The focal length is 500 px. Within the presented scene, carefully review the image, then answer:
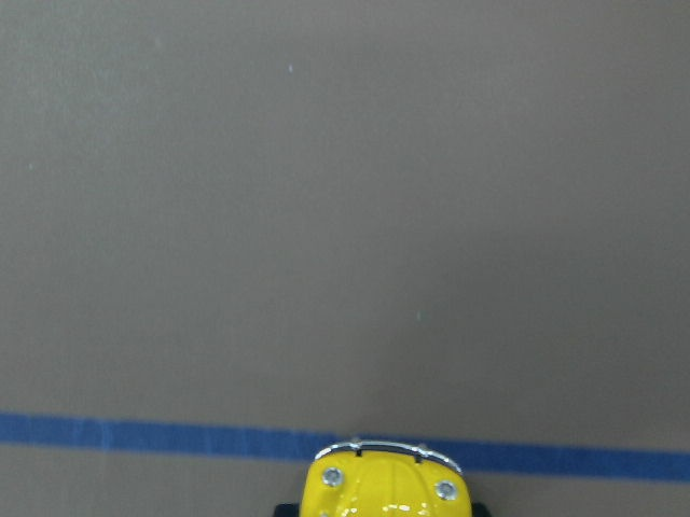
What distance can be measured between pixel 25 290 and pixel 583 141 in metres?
0.21

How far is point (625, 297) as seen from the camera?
0.18 m

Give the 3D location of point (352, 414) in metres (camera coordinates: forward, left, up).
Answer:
(0.169, -0.002, -0.052)

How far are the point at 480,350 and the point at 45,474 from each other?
15.1cm

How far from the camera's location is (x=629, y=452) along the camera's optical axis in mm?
168

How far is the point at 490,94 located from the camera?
187mm

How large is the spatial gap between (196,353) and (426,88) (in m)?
0.13

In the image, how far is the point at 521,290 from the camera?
17.6 centimetres

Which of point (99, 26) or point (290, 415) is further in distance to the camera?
point (99, 26)

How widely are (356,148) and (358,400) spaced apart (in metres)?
0.09

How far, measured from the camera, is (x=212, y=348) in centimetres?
17.1

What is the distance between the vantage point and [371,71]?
188 mm

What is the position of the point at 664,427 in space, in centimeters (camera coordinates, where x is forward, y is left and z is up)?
(16.9, -10.9, -5.7)

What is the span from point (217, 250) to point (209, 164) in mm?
32

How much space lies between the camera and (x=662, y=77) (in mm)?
189

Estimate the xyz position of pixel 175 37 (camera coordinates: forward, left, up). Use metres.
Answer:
(0.189, 0.064, 0.085)

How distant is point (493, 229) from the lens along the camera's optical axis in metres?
0.18

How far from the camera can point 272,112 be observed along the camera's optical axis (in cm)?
18.5

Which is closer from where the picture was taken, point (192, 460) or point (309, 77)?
point (192, 460)

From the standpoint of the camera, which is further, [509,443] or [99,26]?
[99,26]

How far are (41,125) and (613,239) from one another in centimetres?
21.2
